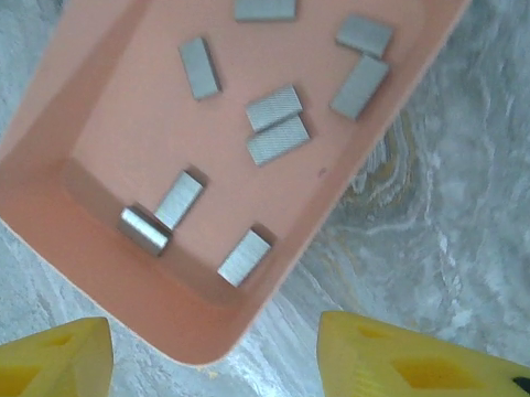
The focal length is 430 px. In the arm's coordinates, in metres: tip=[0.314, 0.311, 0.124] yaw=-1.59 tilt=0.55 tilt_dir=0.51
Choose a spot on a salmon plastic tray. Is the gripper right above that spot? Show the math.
Salmon plastic tray: at (54, 132)
Going straight down, the gripper lands at: (273, 266)
Offset right in the picture ~ -0.105 m
Offset up in the picture ~ 0.060 m
Picture right, in the arm's axes = (cos(yaw), sin(yaw)) = (cos(-1.59), sin(-1.59)) = (-0.019, -1.000)
Picture up, in the arm's axes = (-sin(yaw), cos(yaw)) = (1.000, -0.019)
Move = offset right * picture right + offset up * picture up = -0.105 * (-0.019, -1.000) + 0.060 * (1.000, -0.019) = (0.062, 0.104) m
Target = tip + move = (0.314, 0.311) + (0.062, 0.104) = (0.376, 0.415) m
Distance to move = sqrt(0.062**2 + 0.104**2) = 0.121 m
Lined up (within 0.02 m)? 0.121 >= 0.02, so no
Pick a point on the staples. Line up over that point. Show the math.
Staples: at (279, 141)
Going straight down, the gripper lands at: (273, 266)
Offset right in the picture ~ 0.000 m
Offset up in the picture ~ 0.051 m
Picture right, in the arm's axes = (cos(yaw), sin(yaw)) = (cos(-1.59), sin(-1.59)) = (-0.019, -1.000)
Picture up, in the arm's axes = (-sin(yaw), cos(yaw)) = (1.000, -0.019)
Move = offset right * picture right + offset up * picture up = 0.000 * (-0.019, -1.000) + 0.051 * (1.000, -0.019) = (0.051, -0.001) m
Target = tip + move = (0.314, 0.311) + (0.051, -0.001) = (0.365, 0.310) m
Distance to move = sqrt(0.051**2 + (-0.001)**2) = 0.051 m
Lined up already (within 0.02 m)? 0.051 >= 0.02, so no
